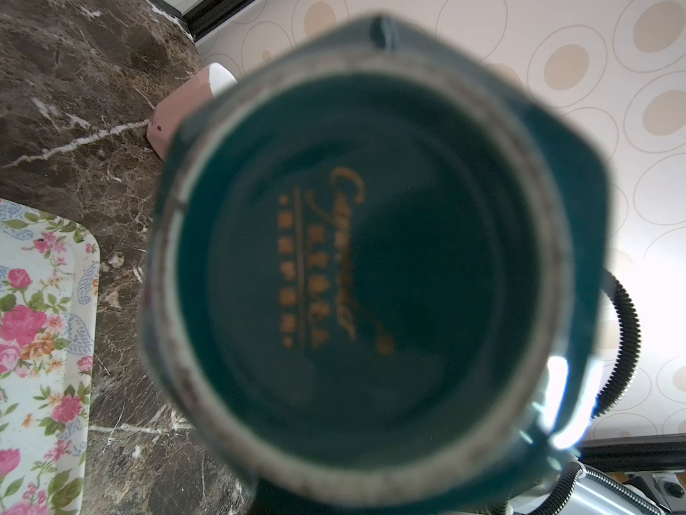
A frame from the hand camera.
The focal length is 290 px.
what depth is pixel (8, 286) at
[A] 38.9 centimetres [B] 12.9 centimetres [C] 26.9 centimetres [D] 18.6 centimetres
D
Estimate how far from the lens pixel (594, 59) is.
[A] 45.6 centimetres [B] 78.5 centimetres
A
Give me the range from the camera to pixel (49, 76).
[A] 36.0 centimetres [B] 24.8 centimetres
B
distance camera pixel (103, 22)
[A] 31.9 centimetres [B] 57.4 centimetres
A
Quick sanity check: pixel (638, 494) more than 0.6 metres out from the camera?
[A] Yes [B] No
B
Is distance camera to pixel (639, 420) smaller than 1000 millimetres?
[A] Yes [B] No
A
